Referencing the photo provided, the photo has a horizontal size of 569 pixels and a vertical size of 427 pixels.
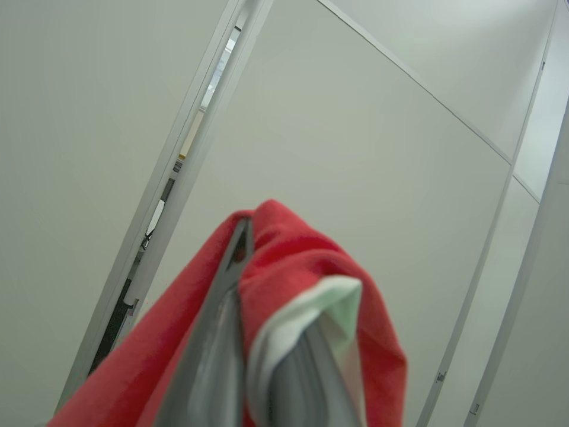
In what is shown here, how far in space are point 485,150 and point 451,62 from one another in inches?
13.71

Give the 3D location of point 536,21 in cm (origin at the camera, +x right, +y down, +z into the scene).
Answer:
(90.1, -68.8, 104.6)

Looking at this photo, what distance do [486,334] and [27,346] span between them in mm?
1328

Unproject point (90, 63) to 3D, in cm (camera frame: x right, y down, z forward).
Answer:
(-31.6, -24.5, 43.8)

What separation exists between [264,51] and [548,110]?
3.960 feet

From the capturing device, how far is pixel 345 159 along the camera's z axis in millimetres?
725

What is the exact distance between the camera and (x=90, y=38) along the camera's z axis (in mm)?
432

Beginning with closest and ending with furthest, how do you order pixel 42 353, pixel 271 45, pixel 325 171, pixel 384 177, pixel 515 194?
pixel 42 353 < pixel 271 45 < pixel 325 171 < pixel 384 177 < pixel 515 194

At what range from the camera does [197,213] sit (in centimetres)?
56.7

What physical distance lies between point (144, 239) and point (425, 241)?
82.0 cm

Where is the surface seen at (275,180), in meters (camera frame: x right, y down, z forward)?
(-0.021, -0.073, 0.643)

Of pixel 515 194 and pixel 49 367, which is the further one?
pixel 515 194

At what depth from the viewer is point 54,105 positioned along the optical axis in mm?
422

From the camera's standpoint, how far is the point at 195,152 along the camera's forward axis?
55.0 centimetres

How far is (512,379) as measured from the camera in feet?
2.831

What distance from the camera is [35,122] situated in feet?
1.353

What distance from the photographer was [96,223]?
1.574 feet

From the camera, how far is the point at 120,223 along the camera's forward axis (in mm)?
501

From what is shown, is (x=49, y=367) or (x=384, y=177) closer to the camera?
(x=49, y=367)

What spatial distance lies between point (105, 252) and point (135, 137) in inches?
8.45

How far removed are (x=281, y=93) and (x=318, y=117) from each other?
0.346ft

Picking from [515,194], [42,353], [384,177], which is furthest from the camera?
[515,194]

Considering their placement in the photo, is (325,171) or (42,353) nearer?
(42,353)
